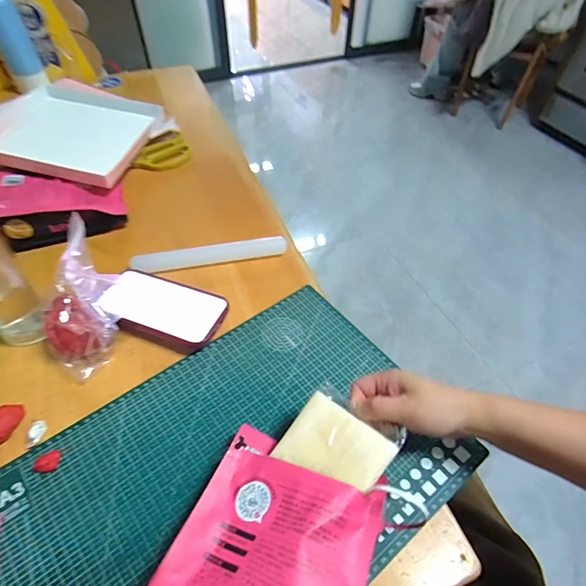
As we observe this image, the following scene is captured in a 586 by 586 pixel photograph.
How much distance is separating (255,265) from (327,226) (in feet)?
4.224

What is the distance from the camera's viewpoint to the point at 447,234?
1.742 metres

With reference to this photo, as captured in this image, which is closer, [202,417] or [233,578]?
[233,578]

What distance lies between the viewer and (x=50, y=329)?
0.422 m

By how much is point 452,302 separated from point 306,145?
4.846ft

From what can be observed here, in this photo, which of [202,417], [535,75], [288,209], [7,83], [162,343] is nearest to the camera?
[202,417]

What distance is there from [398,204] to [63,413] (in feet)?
5.602

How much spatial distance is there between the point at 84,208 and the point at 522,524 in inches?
48.66

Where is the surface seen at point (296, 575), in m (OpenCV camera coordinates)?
(0.003, 0.208, 0.263)

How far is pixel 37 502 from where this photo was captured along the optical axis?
0.348 meters

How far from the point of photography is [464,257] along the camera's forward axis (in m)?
1.633

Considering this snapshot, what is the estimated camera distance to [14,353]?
0.458 metres

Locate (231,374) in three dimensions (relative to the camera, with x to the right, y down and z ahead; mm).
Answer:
(-73, 97, 440)

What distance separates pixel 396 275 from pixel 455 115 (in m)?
1.553

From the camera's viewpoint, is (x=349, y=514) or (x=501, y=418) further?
(x=501, y=418)

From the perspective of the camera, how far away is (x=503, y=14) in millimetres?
1920

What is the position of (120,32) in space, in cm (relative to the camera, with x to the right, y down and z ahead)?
(-53.8, -80.7, 125.7)

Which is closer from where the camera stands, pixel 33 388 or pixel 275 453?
pixel 275 453

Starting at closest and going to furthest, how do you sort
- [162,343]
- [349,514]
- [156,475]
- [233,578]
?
[233,578] < [349,514] < [156,475] < [162,343]

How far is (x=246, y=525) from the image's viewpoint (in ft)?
0.994

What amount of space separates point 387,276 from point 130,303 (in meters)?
1.207

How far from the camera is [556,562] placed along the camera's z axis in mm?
902

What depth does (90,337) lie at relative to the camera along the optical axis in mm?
425
